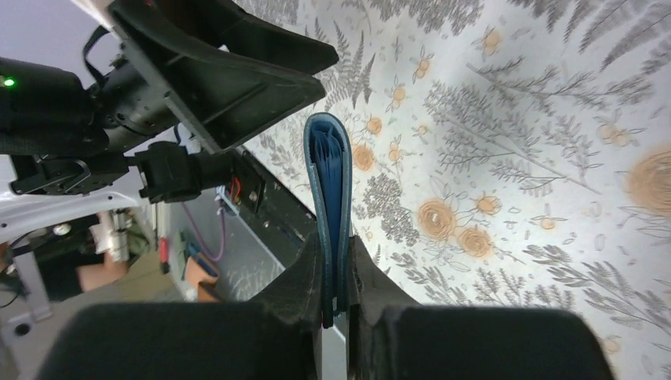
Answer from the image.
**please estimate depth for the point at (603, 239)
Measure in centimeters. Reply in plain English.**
From where the picture was taken, the point at (603, 239) is about 24.3 centimeters away.

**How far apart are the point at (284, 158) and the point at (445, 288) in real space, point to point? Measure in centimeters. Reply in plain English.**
Between the point at (284, 158) and the point at (445, 288), the distance is 27.5 centimeters.

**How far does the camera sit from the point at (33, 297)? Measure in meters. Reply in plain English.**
The depth of the point at (33, 297) is 0.685 meters.

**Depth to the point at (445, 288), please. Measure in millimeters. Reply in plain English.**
The point at (445, 288) is at a depth of 346 millimeters.

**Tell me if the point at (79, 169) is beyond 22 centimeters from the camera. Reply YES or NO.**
YES

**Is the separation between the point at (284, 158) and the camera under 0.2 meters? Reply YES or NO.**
NO

